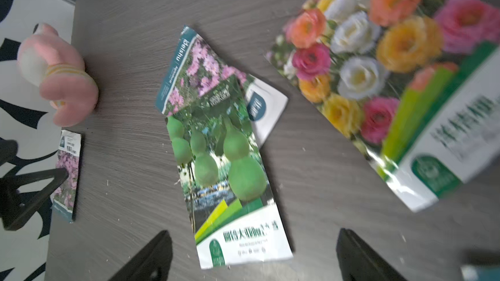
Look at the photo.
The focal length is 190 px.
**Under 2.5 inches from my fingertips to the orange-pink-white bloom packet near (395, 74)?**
nope

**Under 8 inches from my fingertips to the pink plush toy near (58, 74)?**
nope

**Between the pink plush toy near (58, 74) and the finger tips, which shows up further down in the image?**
the finger tips

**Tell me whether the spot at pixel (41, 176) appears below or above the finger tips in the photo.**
above

